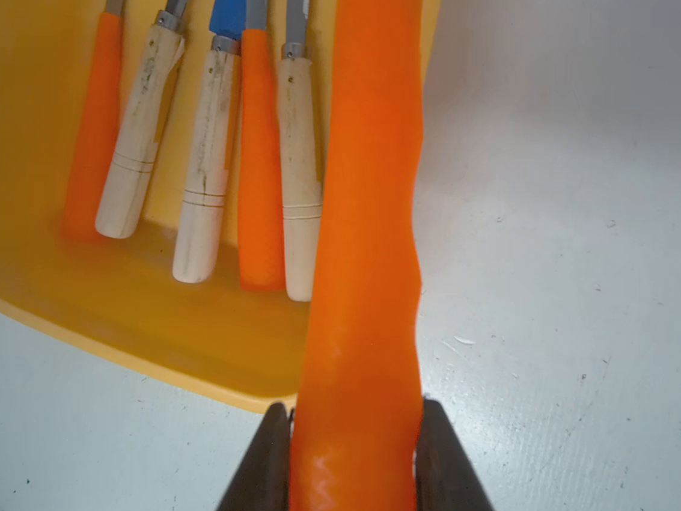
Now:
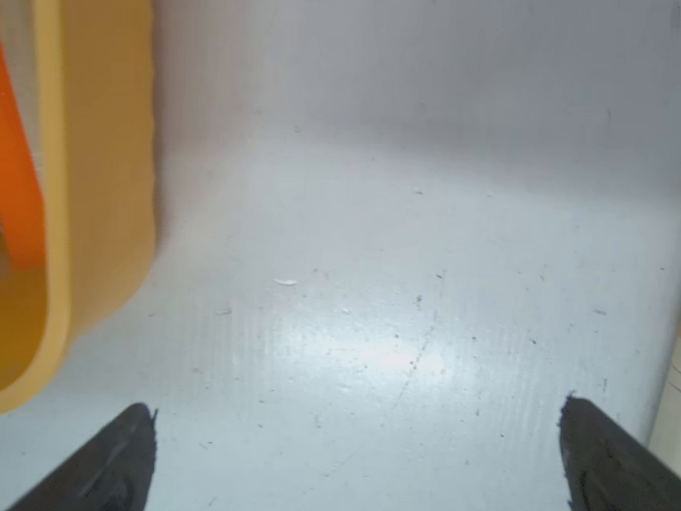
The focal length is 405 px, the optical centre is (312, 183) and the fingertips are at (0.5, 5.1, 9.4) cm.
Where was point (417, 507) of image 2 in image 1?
out of view
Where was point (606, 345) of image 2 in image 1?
out of view
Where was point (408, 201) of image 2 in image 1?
[586, 294]
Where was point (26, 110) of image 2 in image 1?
[289, 171]
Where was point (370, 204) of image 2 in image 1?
[552, 289]
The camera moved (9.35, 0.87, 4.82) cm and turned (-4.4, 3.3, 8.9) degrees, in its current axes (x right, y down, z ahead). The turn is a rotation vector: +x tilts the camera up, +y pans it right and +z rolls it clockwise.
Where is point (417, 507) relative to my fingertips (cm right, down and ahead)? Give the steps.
Same point in image 1: out of view, so can't triangulate
Estimated depth ~ 18.9 cm
Right of the camera ~ 4.9 cm
Down from the camera ~ 14.1 cm
From the fingertips = (right, down, depth) - fingertips = (4.9, 14.1, 18.9) - (0.5, 5.1, 9.4) = (4.4, 9.0, 9.5) cm
Is that point where the fingertips would close? no
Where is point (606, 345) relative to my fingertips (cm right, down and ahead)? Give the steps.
Same point in image 1: out of view, so can't triangulate
Estimated depth ~ 16.3 cm
Right of the camera ~ 11.8 cm
Down from the camera ~ 6.1 cm
From the fingertips = (right, down, depth) - fingertips = (11.8, 6.1, 16.3) - (0.5, 5.1, 9.4) = (11.3, 1.0, 6.9) cm
Is that point where the fingertips would close? no
